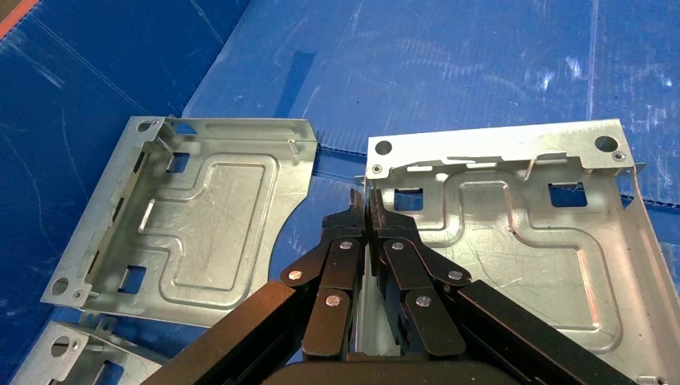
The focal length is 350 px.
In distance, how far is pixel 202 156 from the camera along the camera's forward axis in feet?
0.693

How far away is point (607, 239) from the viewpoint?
0.468ft

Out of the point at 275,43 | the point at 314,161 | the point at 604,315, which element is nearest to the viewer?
the point at 604,315

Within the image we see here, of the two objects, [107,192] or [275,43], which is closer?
[107,192]

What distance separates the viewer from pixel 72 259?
16.6cm

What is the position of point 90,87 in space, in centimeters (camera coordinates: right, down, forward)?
(-13.6, -5.9, 18.6)

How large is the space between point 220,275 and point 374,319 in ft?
0.273

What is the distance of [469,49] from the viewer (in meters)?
0.211

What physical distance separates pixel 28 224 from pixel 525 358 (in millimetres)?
217

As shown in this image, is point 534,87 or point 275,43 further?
point 275,43

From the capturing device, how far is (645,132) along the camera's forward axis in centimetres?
16.6

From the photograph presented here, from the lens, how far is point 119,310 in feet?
0.567

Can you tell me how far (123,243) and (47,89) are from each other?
0.084m

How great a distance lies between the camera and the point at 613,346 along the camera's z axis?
0.127 m

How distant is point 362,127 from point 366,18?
9.3cm

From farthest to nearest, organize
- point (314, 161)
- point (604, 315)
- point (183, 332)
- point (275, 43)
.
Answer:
point (275, 43) > point (314, 161) > point (183, 332) > point (604, 315)

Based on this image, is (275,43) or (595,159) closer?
(595,159)

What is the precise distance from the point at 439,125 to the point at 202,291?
15.1cm

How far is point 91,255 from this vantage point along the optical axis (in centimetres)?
16.6

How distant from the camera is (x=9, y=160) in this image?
0.160m

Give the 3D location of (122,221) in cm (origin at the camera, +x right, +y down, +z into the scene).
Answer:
(-11.9, 1.4, 18.8)

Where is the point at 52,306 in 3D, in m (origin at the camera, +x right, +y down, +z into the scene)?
(-0.155, 0.059, 0.185)

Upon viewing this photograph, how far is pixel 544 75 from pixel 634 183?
81 mm
